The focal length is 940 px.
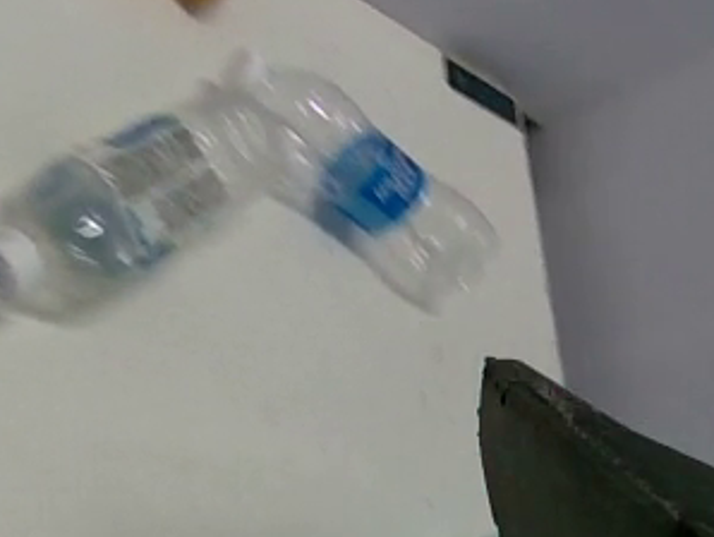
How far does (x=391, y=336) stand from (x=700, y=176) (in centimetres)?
34.8

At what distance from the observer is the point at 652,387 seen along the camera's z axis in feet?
2.68

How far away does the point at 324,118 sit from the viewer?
593mm

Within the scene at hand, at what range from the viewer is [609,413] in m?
0.83

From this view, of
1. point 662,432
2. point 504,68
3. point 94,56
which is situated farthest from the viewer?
point 504,68

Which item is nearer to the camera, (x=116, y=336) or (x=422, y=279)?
(x=116, y=336)

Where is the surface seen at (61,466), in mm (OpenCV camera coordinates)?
(-140, 94, 431)

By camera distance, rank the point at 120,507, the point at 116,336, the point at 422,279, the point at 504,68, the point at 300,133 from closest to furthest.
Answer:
1. the point at 120,507
2. the point at 116,336
3. the point at 300,133
4. the point at 422,279
5. the point at 504,68

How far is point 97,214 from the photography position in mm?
423

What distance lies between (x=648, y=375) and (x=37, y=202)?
0.56m

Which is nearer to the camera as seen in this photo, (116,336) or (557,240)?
(116,336)

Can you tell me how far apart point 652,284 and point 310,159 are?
36.4cm

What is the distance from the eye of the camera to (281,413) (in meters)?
0.55

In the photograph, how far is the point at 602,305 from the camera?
86.6 centimetres

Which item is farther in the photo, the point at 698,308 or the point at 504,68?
the point at 504,68

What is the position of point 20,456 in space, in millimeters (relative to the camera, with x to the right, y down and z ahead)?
(-155, 87, 418)

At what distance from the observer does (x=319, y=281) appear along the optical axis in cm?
61.4

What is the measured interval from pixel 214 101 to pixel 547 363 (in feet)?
1.25

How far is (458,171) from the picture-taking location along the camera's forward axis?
0.79m

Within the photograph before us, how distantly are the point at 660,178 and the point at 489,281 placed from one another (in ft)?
0.67

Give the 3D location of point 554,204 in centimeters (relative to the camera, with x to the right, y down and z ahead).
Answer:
(18.6, -6.0, 92.7)

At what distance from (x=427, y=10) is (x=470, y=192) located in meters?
0.15

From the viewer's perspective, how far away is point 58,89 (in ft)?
1.65
